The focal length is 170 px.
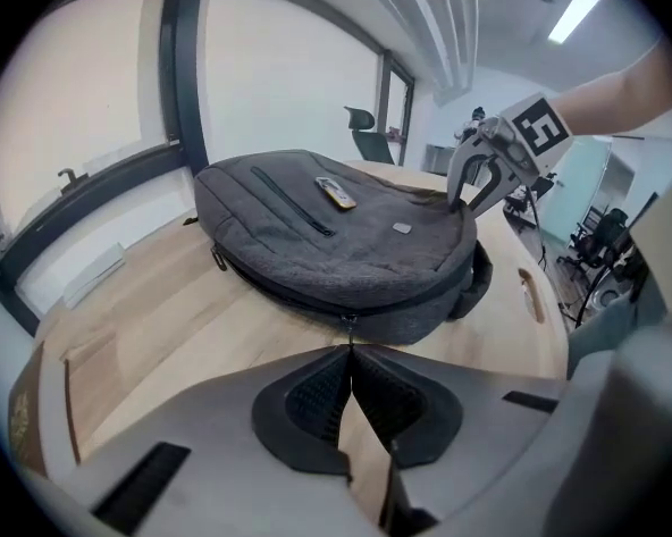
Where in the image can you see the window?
[87, 119]

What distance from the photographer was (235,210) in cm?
16.8

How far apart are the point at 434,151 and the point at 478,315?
9.782ft

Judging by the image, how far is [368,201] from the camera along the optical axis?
0.858 feet

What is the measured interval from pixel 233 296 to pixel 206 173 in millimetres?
204

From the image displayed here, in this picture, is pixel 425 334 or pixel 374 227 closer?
pixel 425 334

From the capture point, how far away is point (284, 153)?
27.2cm

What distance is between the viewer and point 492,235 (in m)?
0.270

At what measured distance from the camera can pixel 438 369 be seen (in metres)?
0.062

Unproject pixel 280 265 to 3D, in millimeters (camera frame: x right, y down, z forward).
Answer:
(-41, -2, 124)

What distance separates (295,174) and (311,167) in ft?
0.213

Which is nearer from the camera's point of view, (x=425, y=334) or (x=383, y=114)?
(x=425, y=334)

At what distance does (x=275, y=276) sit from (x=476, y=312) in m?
0.196

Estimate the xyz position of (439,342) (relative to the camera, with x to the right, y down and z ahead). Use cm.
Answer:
(8.9, 6.5, 12.7)

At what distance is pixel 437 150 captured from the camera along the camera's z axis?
2034 mm

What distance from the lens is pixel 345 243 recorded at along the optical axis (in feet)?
0.594

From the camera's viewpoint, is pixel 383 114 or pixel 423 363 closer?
pixel 423 363

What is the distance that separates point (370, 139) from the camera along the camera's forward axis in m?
1.021
